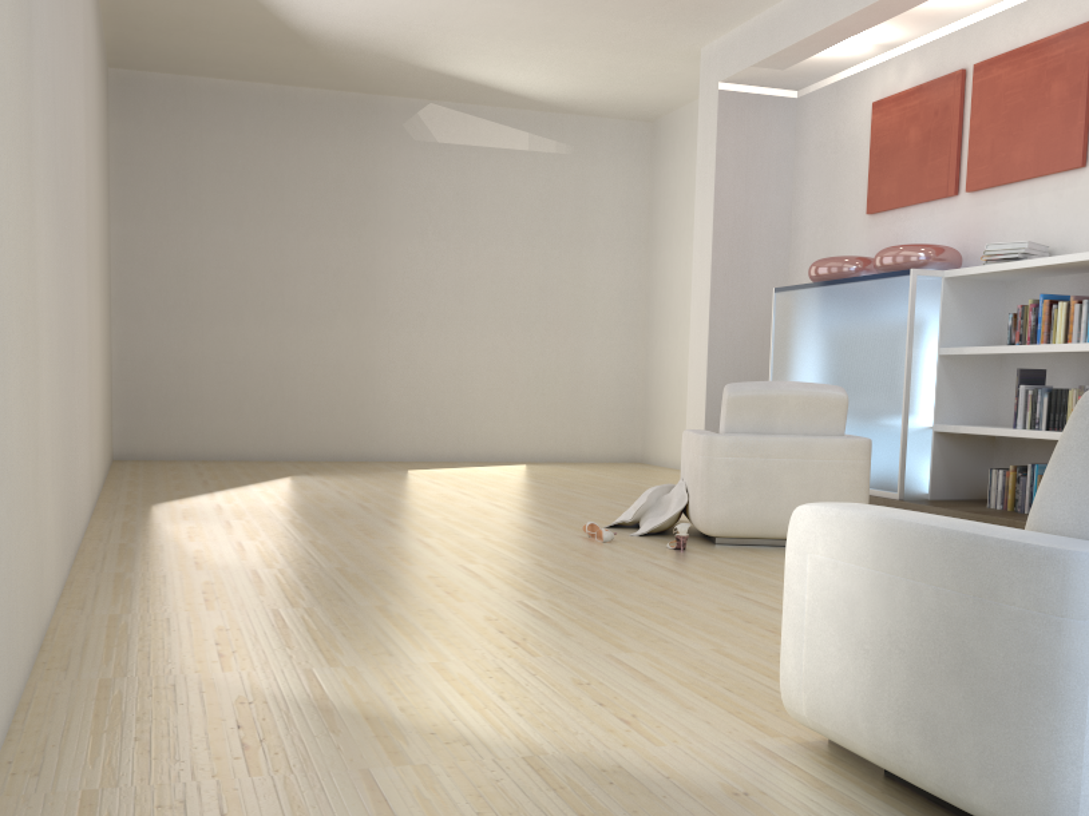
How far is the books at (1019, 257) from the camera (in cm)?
690.1
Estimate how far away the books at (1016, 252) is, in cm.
690.9
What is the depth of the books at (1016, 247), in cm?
690.5
